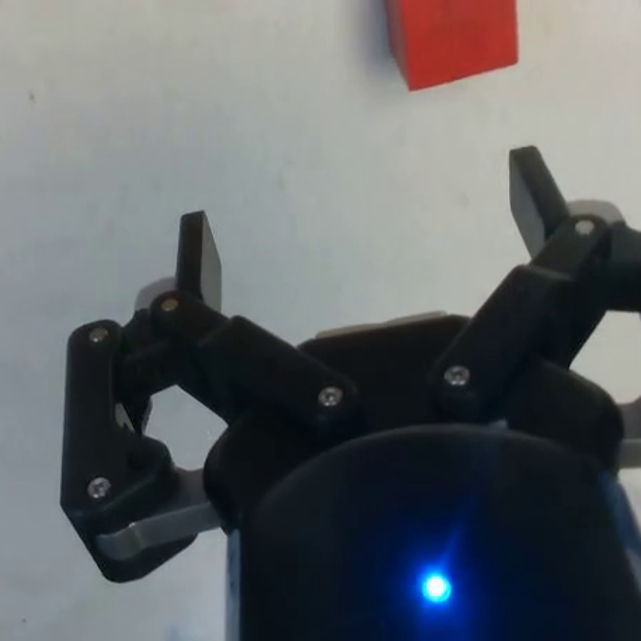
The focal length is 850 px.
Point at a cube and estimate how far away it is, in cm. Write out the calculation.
Pixel: (452, 23)
Opposite edges: (388, 29), (516, 24)
Size in the image = √((516 - 388)² + (29 - 24)²) = 128 px
Physical size ≈ 5.8 cm
Depth = focal length · physical size / size in the image = 850 · 5.8 / 128 = 38.5 cm
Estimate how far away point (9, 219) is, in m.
0.469
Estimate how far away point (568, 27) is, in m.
0.419
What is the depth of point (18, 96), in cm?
42.5
